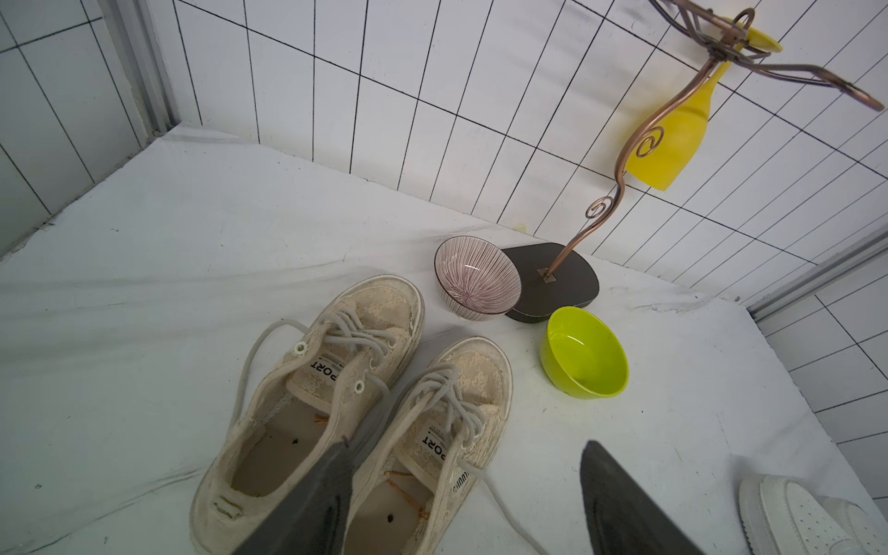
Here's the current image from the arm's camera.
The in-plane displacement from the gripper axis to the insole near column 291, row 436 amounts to 12.7 cm to the left and 12.1 cm down.
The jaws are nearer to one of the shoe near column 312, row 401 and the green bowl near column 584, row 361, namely the shoe.
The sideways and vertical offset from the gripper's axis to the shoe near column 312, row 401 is 10.8 cm to the left and 9.5 cm down.
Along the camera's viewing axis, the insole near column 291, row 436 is 23.9 cm out.
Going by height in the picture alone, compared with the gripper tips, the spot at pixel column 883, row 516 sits lower.
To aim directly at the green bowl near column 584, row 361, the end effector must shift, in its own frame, down.
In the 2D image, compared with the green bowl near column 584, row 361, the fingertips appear lower.
